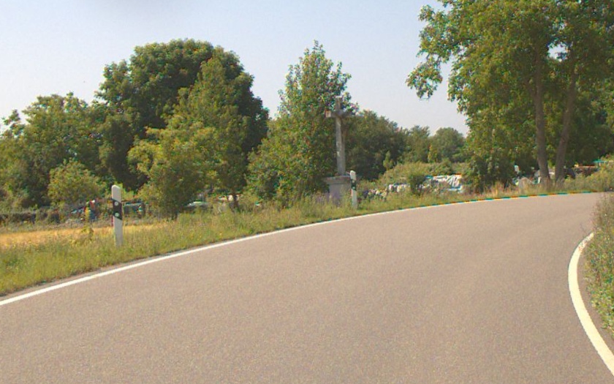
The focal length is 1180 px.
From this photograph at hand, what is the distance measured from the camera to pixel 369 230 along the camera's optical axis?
77.1 feet

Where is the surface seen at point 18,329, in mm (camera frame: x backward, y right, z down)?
(-10207, -2463, 1118)

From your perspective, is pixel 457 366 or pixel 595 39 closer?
pixel 457 366

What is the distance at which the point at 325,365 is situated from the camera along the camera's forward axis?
8730 mm

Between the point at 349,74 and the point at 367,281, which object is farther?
the point at 349,74

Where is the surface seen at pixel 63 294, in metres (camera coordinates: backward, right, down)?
(-12.81, -2.62, 1.05)

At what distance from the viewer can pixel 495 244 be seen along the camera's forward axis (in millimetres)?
20694

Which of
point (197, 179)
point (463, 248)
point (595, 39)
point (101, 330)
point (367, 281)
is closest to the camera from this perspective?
point (101, 330)

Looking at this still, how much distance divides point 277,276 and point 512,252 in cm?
562

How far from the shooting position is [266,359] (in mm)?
9016

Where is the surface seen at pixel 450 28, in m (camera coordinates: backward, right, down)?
(-53.05, 6.49, -7.02)

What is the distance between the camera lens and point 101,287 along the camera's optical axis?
13.6m

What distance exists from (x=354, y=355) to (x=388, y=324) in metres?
1.66

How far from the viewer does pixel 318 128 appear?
40.9 metres

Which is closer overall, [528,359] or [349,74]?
[528,359]

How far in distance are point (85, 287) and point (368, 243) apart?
775 cm

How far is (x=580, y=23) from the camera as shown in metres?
49.1

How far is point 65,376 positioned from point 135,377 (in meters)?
0.48

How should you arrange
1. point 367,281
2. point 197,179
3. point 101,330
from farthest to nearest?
point 197,179 > point 367,281 > point 101,330

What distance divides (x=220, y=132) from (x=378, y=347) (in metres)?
30.6

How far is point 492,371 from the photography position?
866 cm

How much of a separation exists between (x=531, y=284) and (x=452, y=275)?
4.05 ft

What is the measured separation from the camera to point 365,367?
8662 mm
